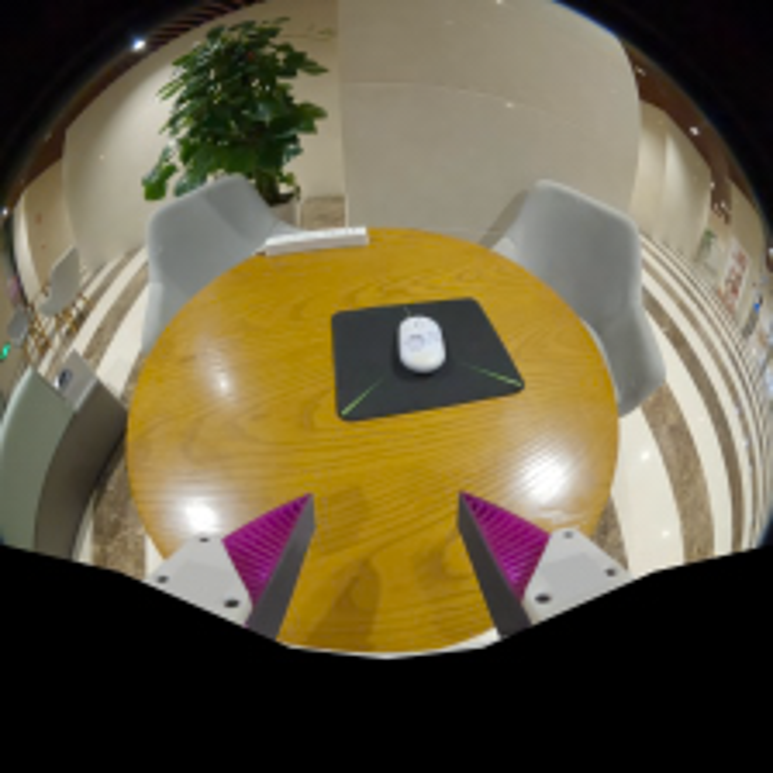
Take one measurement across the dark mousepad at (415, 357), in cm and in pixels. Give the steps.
Physical size ≈ 23.7 cm
Edges: (336, 367), (500, 347)
Size in the image = √((500 − 336)² + (367 − 347)²) = 165 px
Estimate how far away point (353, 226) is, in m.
1.02
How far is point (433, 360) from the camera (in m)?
0.38
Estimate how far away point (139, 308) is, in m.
1.86
